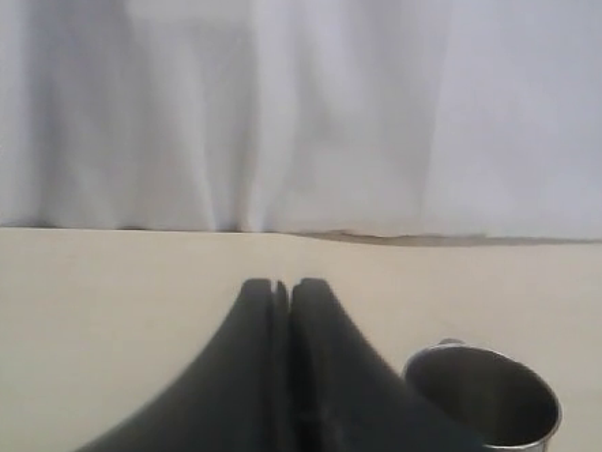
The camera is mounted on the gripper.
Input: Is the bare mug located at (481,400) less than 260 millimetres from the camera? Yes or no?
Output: no
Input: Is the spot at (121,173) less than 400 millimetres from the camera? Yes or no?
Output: no
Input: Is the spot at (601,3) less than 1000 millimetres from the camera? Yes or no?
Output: yes
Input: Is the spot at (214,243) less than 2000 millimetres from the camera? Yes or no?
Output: yes
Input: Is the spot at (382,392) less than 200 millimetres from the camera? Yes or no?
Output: yes
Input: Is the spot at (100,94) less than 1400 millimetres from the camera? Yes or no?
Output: yes
